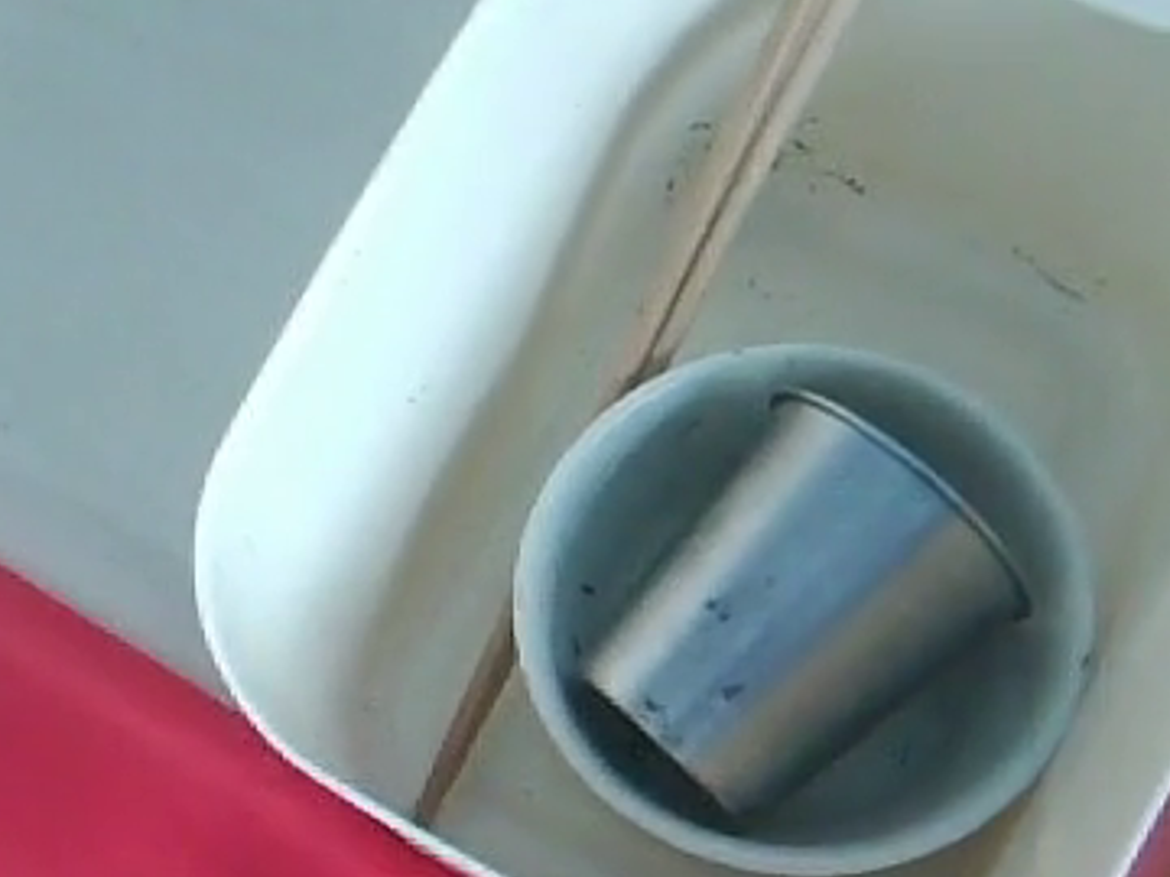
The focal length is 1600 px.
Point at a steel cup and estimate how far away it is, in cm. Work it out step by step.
Location: (791, 599)
Endpoints: (654, 742), (937, 474)
Span in pixels = √((937 - 654)² + (742 - 474)²) = 390 px
Real span ≈ 8.2 cm
Distance from the camera = focal length × real span / span in pixels = 1600 × 8.2 / 390 = 33.6 cm
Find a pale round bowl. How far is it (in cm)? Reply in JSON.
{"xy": [563, 612], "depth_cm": 39.0}
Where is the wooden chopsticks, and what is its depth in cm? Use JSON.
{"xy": [687, 248], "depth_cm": 45.2}
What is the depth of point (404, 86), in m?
0.491
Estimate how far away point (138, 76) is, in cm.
50.8
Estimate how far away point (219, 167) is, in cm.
49.4
